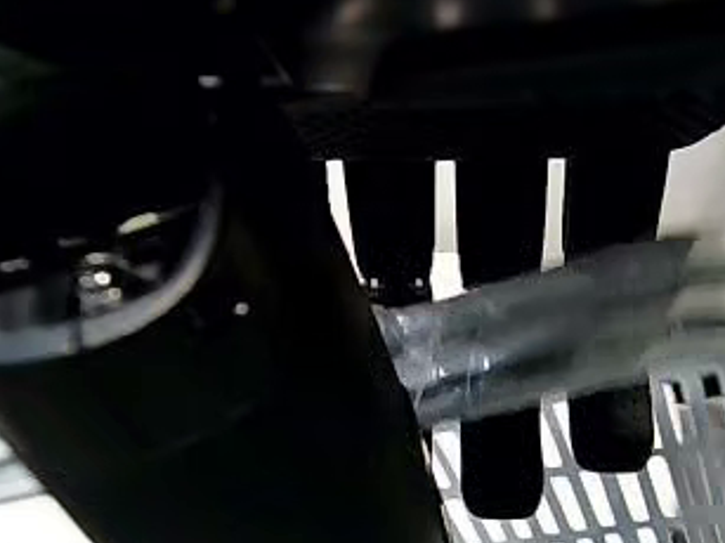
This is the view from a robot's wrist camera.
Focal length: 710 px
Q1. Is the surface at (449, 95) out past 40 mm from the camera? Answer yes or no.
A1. Yes.

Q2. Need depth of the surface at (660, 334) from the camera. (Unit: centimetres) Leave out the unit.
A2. 9.6

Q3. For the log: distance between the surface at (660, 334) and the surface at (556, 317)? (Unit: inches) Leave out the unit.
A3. 0.6

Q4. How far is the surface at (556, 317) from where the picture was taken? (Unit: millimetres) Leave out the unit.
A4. 95

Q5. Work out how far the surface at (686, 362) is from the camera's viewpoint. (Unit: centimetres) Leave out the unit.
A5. 9.9

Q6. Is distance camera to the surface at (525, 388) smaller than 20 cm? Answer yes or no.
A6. Yes.

